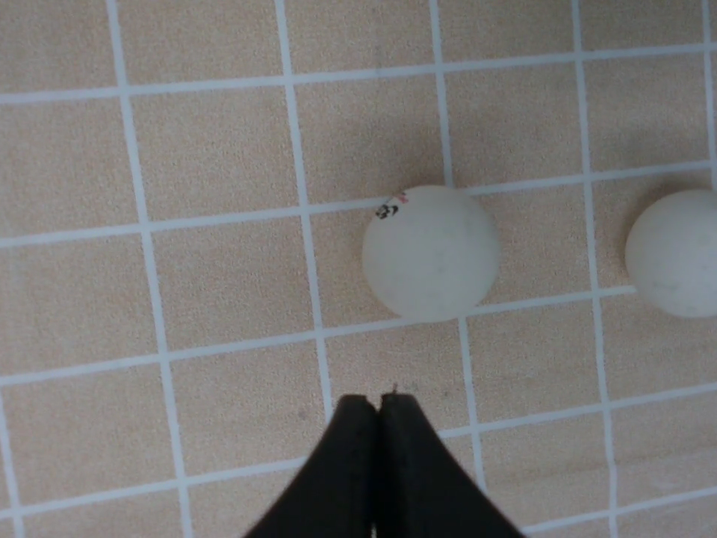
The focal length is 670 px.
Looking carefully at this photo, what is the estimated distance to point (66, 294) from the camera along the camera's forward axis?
0.20 meters

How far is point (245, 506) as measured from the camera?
0.21m

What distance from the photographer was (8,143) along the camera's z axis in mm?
190

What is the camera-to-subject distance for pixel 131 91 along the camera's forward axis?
0.20m

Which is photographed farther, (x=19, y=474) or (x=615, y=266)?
(x=615, y=266)

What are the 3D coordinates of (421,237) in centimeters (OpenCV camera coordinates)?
(1.7, -0.8, 17.9)

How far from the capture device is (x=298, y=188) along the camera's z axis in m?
0.21

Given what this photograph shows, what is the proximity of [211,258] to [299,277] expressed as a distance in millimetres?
27

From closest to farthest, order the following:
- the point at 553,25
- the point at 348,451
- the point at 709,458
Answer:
the point at 348,451 → the point at 553,25 → the point at 709,458

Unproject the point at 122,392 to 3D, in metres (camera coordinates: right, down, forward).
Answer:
(-0.070, 0.037, 0.200)

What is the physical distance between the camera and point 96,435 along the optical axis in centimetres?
20.0

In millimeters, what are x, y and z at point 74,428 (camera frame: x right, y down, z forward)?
(-83, 47, 198)

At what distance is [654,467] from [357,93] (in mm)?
164

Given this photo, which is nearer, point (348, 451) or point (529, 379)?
point (348, 451)

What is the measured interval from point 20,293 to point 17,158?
0.124 ft

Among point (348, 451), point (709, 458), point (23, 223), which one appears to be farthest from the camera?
point (709, 458)

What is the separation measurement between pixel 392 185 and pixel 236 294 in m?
0.06

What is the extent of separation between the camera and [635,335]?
0.23 metres

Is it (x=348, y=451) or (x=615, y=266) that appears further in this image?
(x=615, y=266)

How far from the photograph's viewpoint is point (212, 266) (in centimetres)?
20.3

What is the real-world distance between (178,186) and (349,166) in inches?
2.02

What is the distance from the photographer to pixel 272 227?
0.20 meters

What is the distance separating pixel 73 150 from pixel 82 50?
1.10 inches
